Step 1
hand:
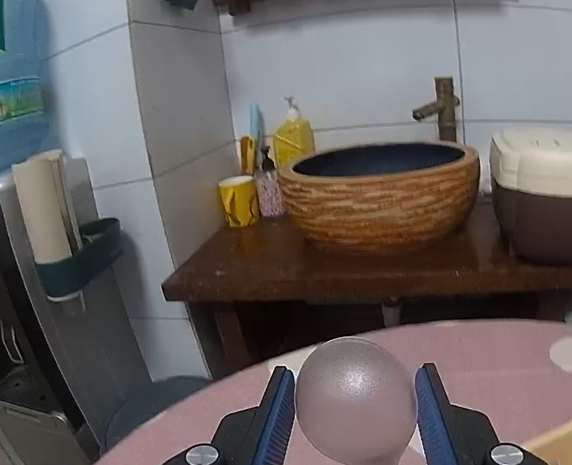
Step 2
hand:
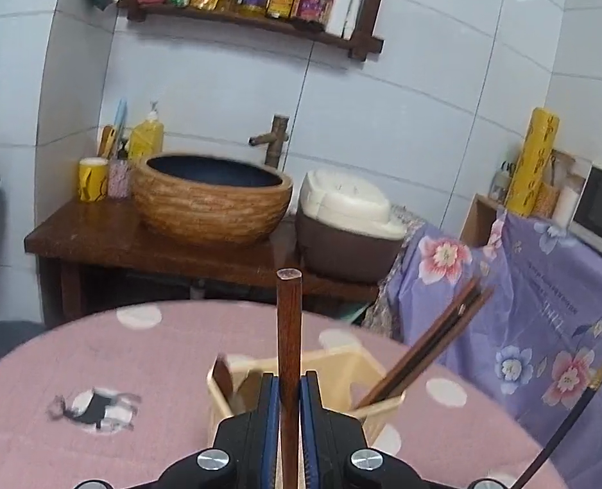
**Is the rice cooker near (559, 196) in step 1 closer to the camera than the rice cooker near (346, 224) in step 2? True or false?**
True.

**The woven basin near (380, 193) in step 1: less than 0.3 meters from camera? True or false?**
False.

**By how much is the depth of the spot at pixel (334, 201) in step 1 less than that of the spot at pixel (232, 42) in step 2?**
0.362 meters.

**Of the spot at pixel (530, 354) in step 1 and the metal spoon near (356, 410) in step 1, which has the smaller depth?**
The metal spoon near (356, 410) in step 1.

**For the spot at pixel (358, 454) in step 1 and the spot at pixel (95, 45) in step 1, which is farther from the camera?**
The spot at pixel (95, 45) in step 1.

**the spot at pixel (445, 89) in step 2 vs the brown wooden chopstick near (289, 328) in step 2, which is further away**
The spot at pixel (445, 89) in step 2.

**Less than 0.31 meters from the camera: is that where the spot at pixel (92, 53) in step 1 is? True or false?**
False.

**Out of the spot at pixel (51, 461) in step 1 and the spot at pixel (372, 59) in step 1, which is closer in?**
The spot at pixel (51, 461) in step 1.

